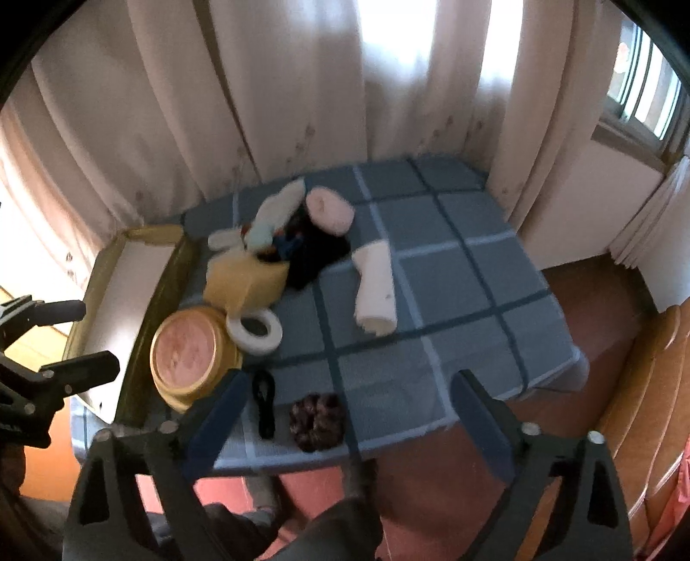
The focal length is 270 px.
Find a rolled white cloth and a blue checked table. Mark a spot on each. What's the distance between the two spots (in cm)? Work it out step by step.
Rolled white cloth: pixel (375, 289), depth ≈ 27.4 cm
Blue checked table: pixel (474, 276), depth ≈ 31.4 cm
Difference across the image ≈ 13.6 cm
Depth difference = 31.4 - 27.4 = 4.0 cm
Distance = √(difference across the image² + depth difference²) = √(13.6² + 4.0²) = 14.2 cm
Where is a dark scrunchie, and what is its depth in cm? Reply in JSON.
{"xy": [317, 415], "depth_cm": 22.2}
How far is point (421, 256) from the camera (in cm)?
33.0
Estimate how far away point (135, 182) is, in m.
0.320
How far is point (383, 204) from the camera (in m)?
0.375
